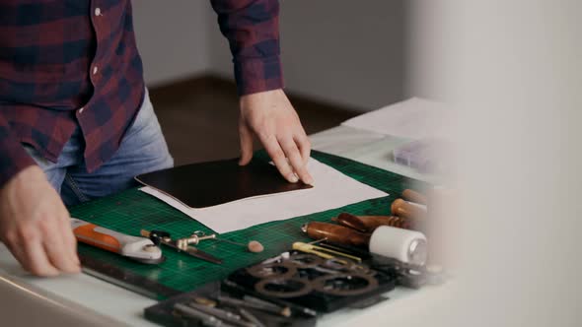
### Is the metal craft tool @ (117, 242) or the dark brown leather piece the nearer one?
The metal craft tool.

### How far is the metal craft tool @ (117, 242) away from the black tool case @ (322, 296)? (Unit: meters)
Approx. 0.35 m.

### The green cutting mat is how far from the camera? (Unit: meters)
Approx. 1.80 m.

